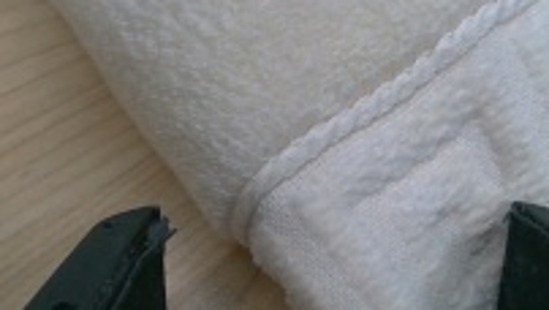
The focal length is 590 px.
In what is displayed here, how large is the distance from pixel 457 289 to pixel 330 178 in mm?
27

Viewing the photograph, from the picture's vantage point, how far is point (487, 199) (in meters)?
0.10

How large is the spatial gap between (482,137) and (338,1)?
3.3cm

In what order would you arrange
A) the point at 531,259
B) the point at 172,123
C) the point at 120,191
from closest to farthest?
the point at 531,259
the point at 172,123
the point at 120,191

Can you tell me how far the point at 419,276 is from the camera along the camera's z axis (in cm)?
9.0

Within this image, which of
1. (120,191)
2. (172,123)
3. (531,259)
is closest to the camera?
(531,259)

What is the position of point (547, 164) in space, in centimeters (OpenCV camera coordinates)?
(4.6, 0.2, 9.9)

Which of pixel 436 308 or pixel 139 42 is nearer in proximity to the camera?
pixel 436 308

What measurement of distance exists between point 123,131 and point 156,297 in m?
0.06

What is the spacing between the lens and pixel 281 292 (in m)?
0.12

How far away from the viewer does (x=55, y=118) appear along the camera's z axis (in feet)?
0.46

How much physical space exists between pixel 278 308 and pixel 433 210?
0.134 feet

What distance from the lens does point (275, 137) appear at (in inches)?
3.62

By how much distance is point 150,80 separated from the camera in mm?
115

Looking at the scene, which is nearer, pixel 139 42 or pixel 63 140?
pixel 139 42

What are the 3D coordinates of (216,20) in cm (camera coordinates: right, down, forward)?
(-1.0, -2.2, 9.9)

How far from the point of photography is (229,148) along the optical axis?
9.2 cm

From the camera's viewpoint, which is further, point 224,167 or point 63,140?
point 63,140

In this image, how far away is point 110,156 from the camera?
135mm

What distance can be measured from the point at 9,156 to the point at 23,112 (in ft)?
0.04

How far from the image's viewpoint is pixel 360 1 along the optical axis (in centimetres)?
10.2

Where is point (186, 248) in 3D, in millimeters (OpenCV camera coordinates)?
(-19, 20, 124)
